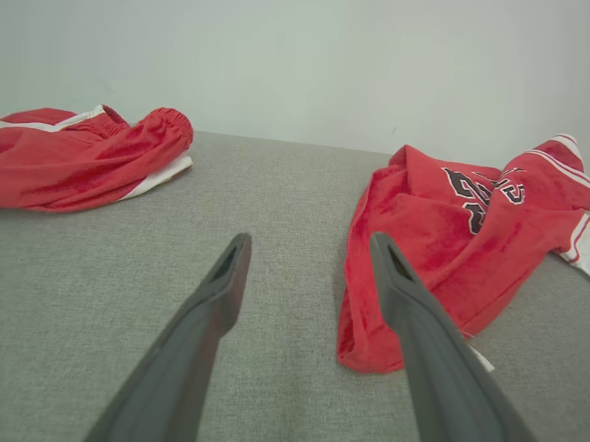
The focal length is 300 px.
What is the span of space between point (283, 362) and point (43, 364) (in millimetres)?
123

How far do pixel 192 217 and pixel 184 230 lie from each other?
0.054ft

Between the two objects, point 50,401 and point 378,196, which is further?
point 378,196

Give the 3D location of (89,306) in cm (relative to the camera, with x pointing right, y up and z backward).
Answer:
(-12.1, -5.0, -17.8)

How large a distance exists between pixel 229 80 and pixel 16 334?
0.499 metres

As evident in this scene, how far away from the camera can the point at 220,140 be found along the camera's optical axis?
1.311 ft

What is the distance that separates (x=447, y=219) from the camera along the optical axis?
242mm

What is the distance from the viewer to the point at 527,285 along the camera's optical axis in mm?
241

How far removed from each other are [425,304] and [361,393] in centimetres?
11.4

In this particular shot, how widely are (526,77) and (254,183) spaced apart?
62.8 cm

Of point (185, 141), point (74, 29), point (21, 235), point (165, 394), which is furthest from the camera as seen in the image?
point (74, 29)

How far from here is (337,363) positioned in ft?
0.563

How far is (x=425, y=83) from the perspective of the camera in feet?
1.858

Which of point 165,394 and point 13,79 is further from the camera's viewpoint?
point 13,79

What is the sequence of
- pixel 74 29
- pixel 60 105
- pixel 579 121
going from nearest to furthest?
pixel 74 29 < pixel 60 105 < pixel 579 121

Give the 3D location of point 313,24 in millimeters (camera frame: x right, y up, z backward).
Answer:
(31, 340, -501)

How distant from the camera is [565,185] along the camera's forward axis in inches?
13.02

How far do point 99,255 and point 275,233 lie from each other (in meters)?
0.123

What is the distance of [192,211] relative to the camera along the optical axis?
0.251 metres

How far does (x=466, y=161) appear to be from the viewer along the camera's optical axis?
66.6 centimetres

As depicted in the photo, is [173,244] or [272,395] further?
[173,244]

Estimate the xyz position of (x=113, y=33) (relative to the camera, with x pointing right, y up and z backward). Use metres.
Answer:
(-0.306, 0.316, -0.491)

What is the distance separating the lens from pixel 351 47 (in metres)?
0.525
